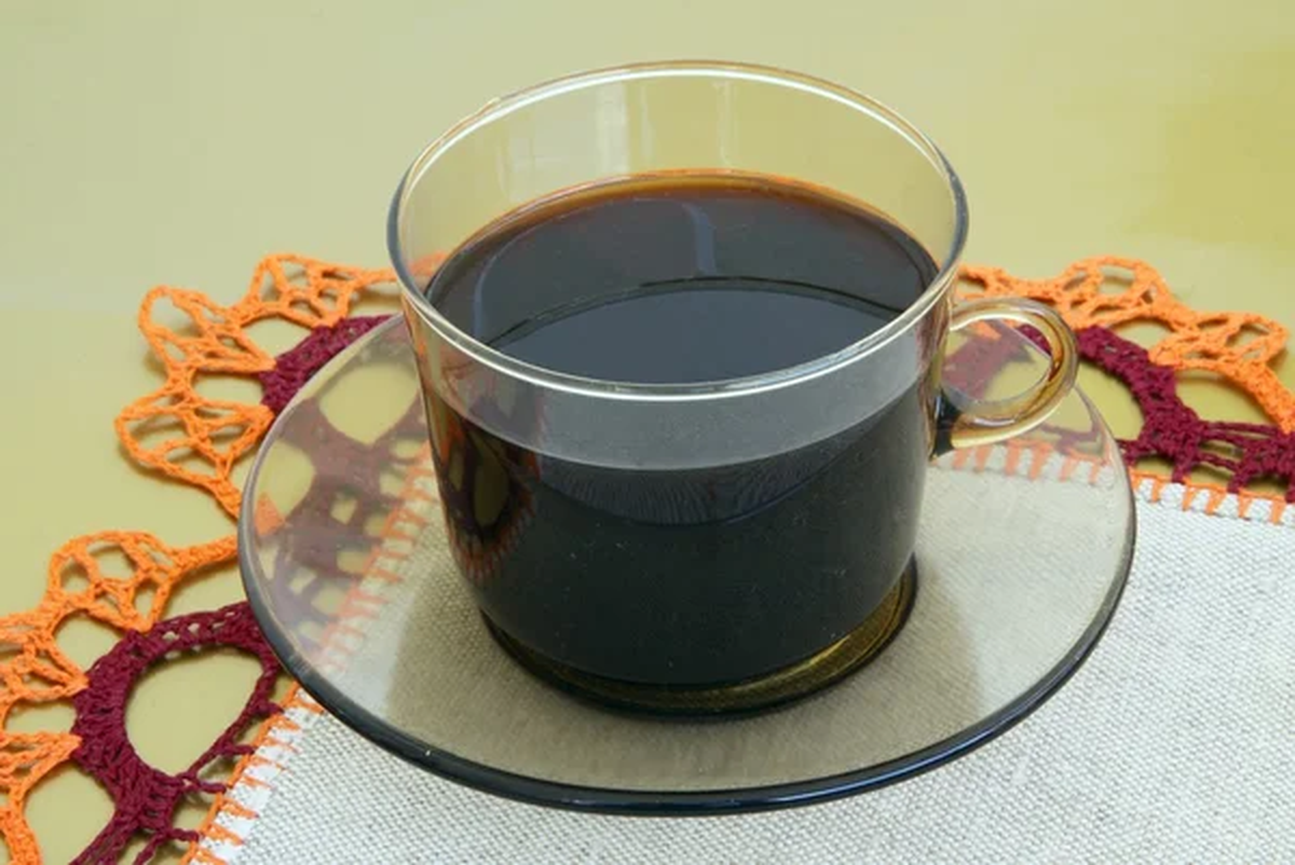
true width of the cup handle: 2.1cm
the cup rim longest visible dimension: 8.1cm
estimated width of the black coffee: 7.5cm
width across the glass cup at pixel [706, 464]: 9.5cm
object length the glass saucer: 13.4cm
the black coffee camera distance: 35.3cm
the cup handle vs the cup rim closest: The cup rim
